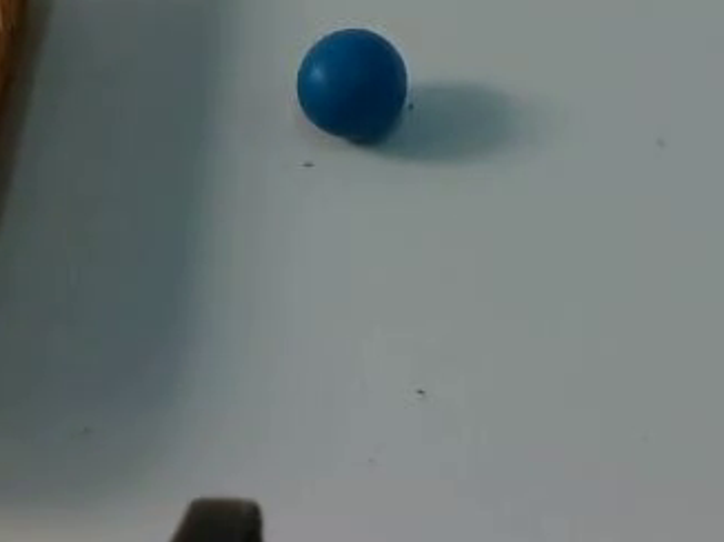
Seen from the camera, the surface at (360, 198) lies at a depth of 0.520 meters.
Seen from the camera, the ball at pixel (352, 83) lies at a depth of 0.510 meters.
Seen from the camera, the surface at (409, 141) lies at a depth of 0.537 meters.
